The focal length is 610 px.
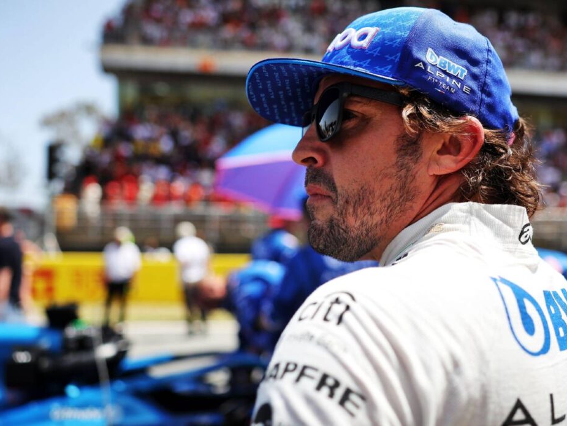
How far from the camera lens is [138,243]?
1519 cm

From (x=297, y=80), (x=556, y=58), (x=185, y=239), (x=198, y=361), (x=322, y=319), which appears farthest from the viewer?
(x=556, y=58)

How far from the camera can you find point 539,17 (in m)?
31.0

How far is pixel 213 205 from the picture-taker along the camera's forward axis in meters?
16.3

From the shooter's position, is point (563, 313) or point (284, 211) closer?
point (563, 313)

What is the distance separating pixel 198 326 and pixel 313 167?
10.4 meters

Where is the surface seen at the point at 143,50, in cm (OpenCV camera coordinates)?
(-534, -619, 2355)

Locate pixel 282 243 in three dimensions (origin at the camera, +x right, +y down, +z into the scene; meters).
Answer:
(-0.01, 0.27, 5.36)

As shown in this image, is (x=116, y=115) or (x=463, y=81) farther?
(x=116, y=115)

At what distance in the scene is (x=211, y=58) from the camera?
2409 centimetres

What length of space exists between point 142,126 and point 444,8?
55.1ft

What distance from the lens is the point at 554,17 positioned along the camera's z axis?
31.9 metres

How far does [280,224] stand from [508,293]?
4529 mm

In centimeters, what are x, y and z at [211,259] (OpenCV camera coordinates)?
(-163, 107, 1406)

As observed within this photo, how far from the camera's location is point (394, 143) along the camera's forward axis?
1202 mm

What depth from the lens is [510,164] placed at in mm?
1269

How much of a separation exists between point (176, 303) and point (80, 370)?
10125 mm

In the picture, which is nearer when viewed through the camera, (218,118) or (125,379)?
(125,379)

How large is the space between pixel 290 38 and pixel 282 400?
83.8 feet

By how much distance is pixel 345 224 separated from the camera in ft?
4.01

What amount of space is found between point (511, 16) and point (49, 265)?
26426 millimetres

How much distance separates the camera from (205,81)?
2554 centimetres

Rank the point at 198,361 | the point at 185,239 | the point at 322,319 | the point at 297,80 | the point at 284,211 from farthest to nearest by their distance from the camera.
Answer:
1. the point at 185,239
2. the point at 284,211
3. the point at 198,361
4. the point at 297,80
5. the point at 322,319
